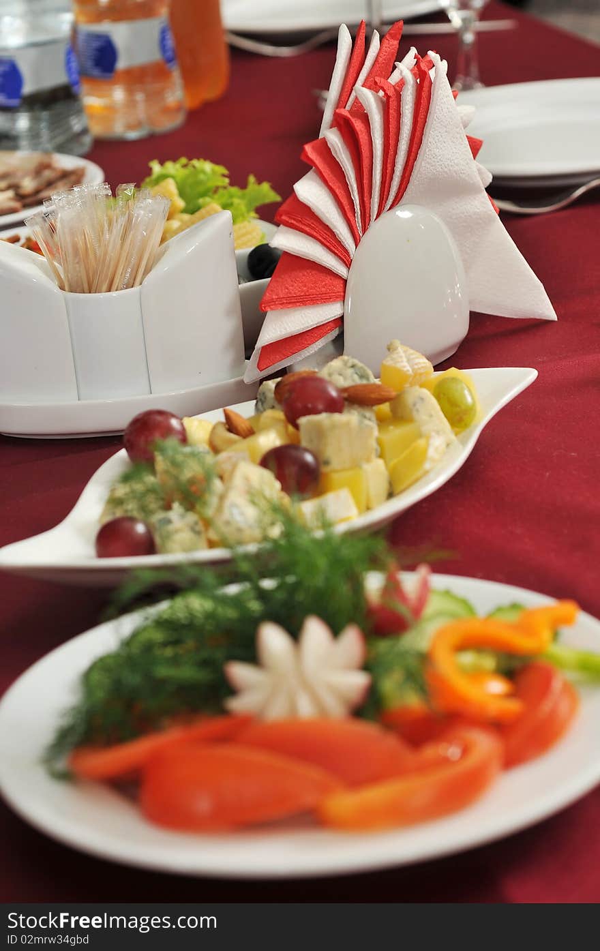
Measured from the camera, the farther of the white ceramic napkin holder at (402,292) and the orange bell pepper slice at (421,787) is the white ceramic napkin holder.
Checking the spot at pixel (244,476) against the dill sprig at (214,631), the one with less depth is the dill sprig at (214,631).
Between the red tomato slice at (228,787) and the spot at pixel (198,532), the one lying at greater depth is the spot at pixel (198,532).
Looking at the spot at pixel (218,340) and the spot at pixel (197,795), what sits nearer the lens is the spot at pixel (197,795).
